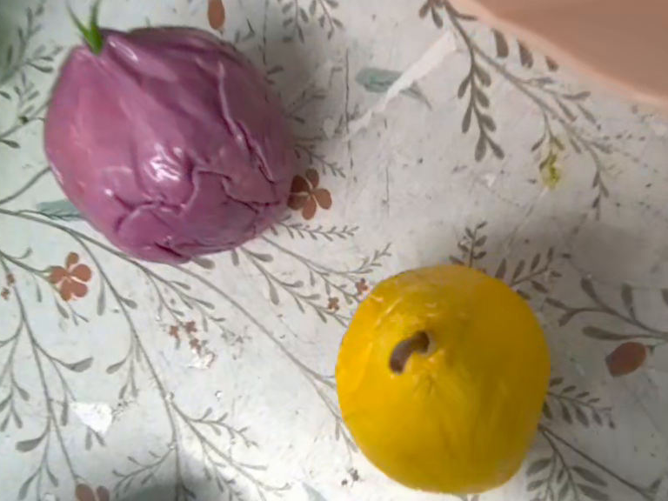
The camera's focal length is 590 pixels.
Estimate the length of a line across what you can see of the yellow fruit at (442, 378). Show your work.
Physical size ≈ 4.7 cm
Opposite edges: (340, 346), (542, 410)
Apparent size = √((542 − 340)² + (410 − 346)²) = 212 px
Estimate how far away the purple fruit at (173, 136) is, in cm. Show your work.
Physical size ≈ 5.4 cm
Opposite edges: (80, 211), (256, 70)
Apparent size = √((256 − 80)² + (211 − 70)²) = 226 px
Distance from the camera = focal length × physical size ÷ apparent size = 590 × 5.4 ÷ 226 = 14.1 cm
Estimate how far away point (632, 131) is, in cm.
15.7
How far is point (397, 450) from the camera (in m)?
0.122
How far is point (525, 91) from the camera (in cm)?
16.3
